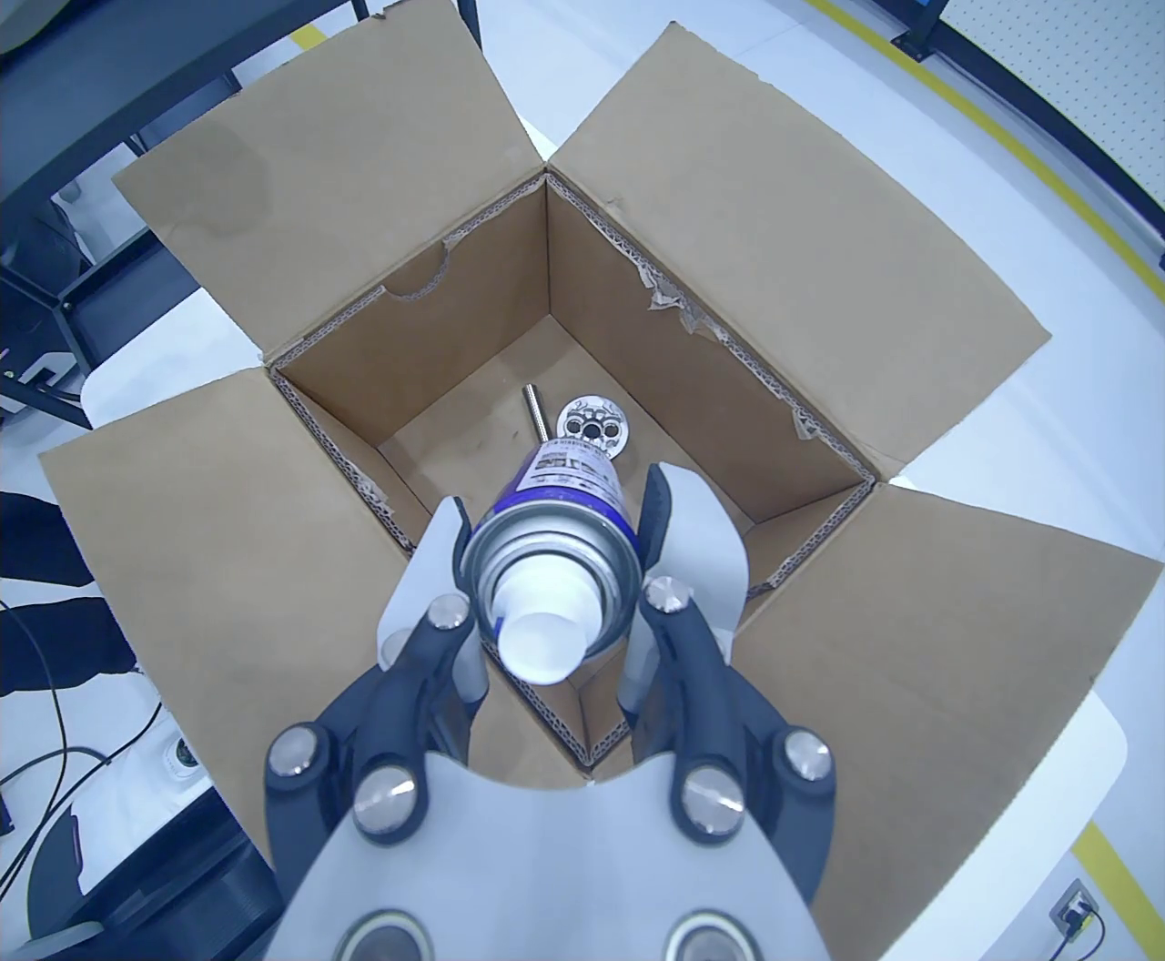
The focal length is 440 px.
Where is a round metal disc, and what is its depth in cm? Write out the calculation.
Pixel: (593, 423)
Endpoints: (562, 408), (628, 436)
Span in pixels = √((628 − 562)² + (436 − 408)²) = 72 px
True span ≈ 5.8 cm
Depth = focal length × true span ÷ span in pixels = 440 × 5.8 ÷ 72 = 35.4 cm
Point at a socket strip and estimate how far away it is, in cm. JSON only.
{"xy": [177, 757], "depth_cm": 58.4}
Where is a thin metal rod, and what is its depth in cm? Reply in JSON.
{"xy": [535, 411], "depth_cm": 40.4}
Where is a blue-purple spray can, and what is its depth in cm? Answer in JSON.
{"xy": [571, 477], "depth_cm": 11.2}
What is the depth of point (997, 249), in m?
1.251
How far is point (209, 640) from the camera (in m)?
0.192
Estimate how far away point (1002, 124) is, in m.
1.364
